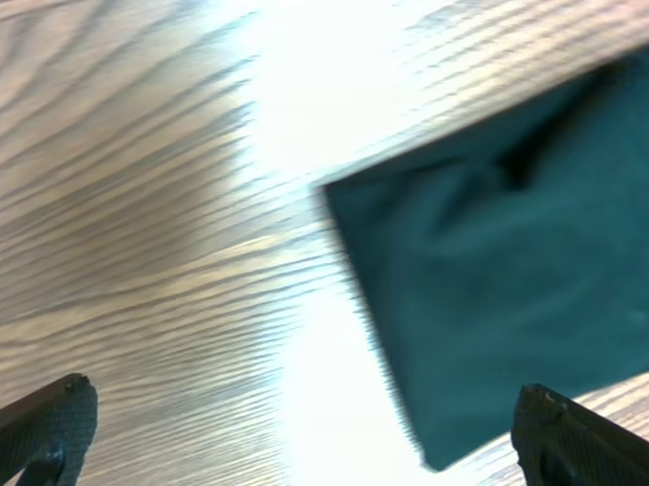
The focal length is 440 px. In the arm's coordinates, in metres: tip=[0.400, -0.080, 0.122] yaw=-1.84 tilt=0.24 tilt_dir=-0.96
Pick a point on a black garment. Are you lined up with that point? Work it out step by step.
Black garment: pixel (541, 234)
Going straight down, the gripper lands at: (265, 241)
Gap right in the picture ~ 0.152 m
Gap up in the picture ~ -0.001 m
Picture right, in the arm's axes = (cos(yaw), sin(yaw)) = (cos(-1.84), sin(-1.84)) = (-0.266, -0.964)
Picture up, in the arm's axes = (-sin(yaw), cos(yaw)) = (0.964, -0.266)
Move = gap right * picture right + gap up * picture up = 0.152 * (-0.266, -0.964) + (-0.001) * (0.964, -0.266) = (-0.041, -0.146) m
New position = tip + move = (0.400, -0.080) + (-0.041, -0.146) = (0.359, -0.226) m
Distance to move = sqrt((-0.041)**2 + (-0.146)**2) = 0.152 m
Lined up (within 0.02 m)? 0.152 >= 0.02, so no
